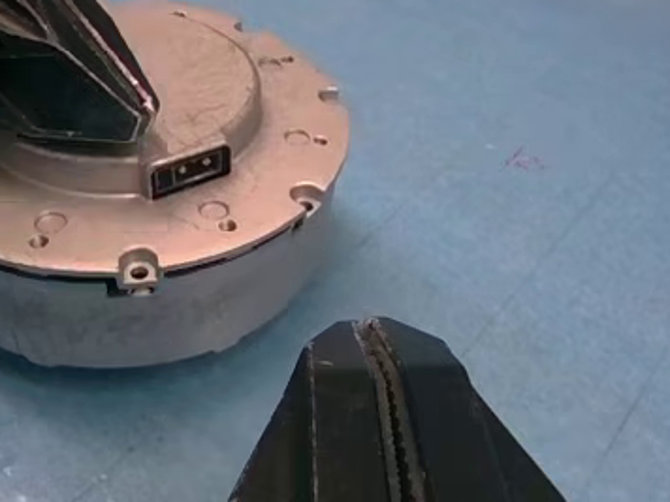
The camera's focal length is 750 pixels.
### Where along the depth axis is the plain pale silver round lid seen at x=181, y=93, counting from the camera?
Close to 15.2 centimetres.

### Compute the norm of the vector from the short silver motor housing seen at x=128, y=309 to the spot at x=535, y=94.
Around 18.1 centimetres.

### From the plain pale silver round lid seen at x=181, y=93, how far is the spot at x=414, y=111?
The distance is about 11.0 centimetres.

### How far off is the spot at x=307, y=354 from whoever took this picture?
It's roughly 8.3 centimetres from the lens.

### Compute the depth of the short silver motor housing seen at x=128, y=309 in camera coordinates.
It's roughly 13.2 centimetres from the lens.

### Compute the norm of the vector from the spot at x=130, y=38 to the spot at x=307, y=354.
Approximately 10.8 centimetres.

